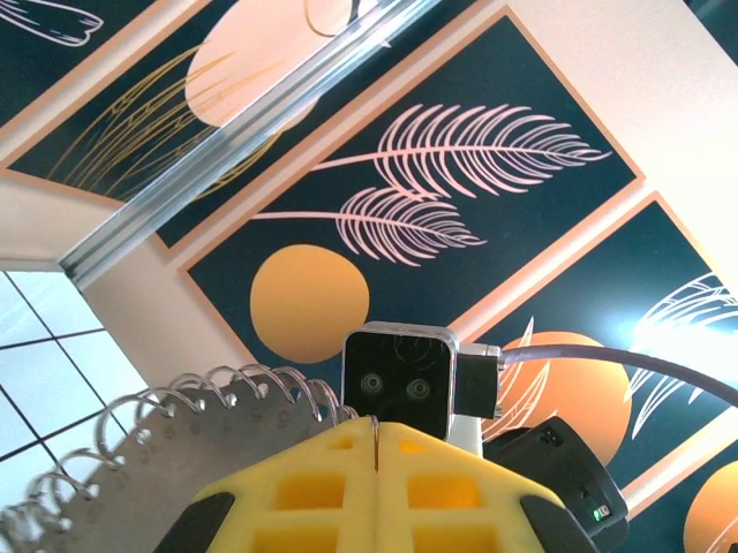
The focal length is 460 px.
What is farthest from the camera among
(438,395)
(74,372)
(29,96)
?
(74,372)

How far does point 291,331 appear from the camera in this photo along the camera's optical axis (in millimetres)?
687

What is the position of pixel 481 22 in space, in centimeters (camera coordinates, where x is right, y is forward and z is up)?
(17.0, 66.9, 38.0)

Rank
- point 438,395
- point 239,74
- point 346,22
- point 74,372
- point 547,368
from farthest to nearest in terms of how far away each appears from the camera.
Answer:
point 547,368
point 346,22
point 239,74
point 74,372
point 438,395

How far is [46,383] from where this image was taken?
46.0 cm

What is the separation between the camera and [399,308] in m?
0.680

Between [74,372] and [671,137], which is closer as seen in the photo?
[74,372]

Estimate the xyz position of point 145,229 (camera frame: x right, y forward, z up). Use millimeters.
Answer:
(-330, 678, 74)

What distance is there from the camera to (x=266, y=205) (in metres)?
0.685

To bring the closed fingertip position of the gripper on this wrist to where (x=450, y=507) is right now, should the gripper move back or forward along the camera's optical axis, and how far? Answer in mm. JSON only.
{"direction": "back", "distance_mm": 21}

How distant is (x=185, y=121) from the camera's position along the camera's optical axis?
57.7 cm

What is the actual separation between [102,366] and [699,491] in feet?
2.776

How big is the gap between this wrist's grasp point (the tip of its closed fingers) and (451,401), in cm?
8.7

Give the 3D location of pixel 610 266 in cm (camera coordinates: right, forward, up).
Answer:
(35.8, 66.7, 1.8)

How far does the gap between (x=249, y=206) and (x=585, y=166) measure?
0.501m

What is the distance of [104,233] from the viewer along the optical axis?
2.167ft

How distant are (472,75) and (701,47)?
1.087 ft

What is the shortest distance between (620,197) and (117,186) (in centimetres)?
70.4

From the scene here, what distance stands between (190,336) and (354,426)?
0.663 m

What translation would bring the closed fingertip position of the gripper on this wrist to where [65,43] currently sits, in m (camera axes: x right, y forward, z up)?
(-0.247, 0.274, 0.227)

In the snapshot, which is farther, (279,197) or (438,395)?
(279,197)

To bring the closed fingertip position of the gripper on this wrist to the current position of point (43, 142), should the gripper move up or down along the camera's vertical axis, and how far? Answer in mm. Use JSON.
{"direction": "up", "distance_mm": 168}

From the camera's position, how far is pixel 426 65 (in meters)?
0.673

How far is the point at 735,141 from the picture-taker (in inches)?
25.80

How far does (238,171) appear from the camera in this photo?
686mm

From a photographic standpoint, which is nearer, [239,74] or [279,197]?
[239,74]

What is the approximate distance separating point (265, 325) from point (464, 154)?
0.390m
